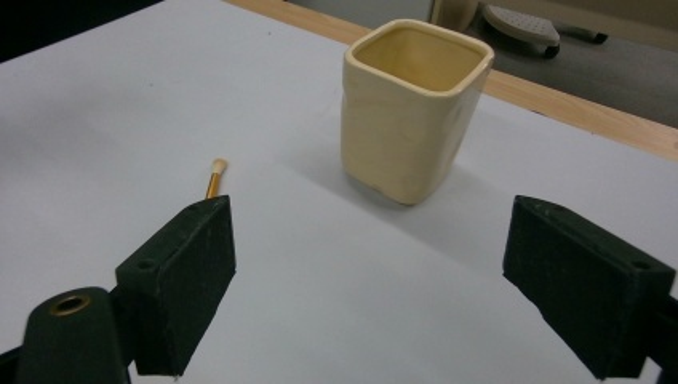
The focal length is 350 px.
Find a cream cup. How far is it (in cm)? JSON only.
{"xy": [411, 112], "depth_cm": 20.8}
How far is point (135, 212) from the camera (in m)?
0.272
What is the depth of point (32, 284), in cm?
23.1
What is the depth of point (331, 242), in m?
0.256
